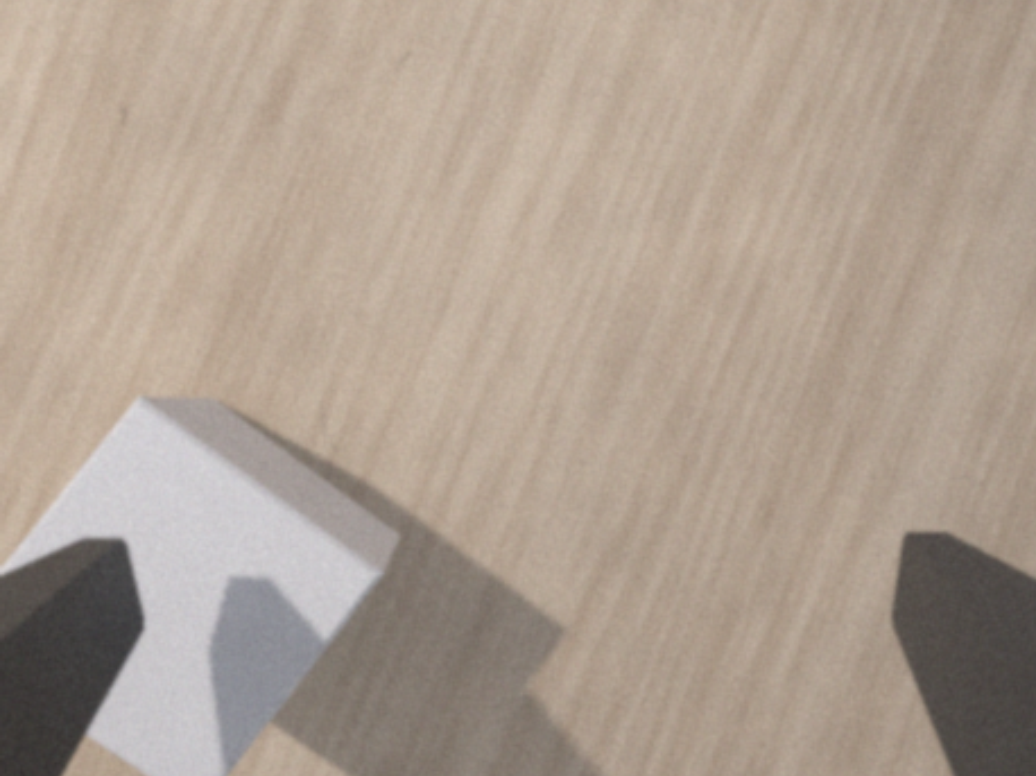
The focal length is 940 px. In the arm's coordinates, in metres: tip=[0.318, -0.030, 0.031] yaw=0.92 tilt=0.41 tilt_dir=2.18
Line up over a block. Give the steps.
Block: at (213, 580)
Where the gripper would land: (495, 518)
Error right in the image ≈ -0.047 m
Error up in the image ≈ -0.003 m
Image right, in the arm's axes = (cos(yaw), sin(yaw)) = (cos(0.92), sin(0.92)) = (0.606, 0.796)
Image up, in the arm's axes = (-sin(yaw), cos(yaw)) = (-0.796, 0.606)
Move = error right × image right + error up × image up = -0.047 × (0.606, 0.796) + (-0.003) × (-0.796, 0.606) = (-0.026, -0.039) m
Target = tip + move = (0.318, -0.030) + (-0.026, -0.039) = (0.292, -0.069) m
Distance to move = √((-0.026)² + (-0.039)²) = 0.047 m
Lined up already (within 0.02 m)? 0.047 ≥ 0.02, so no
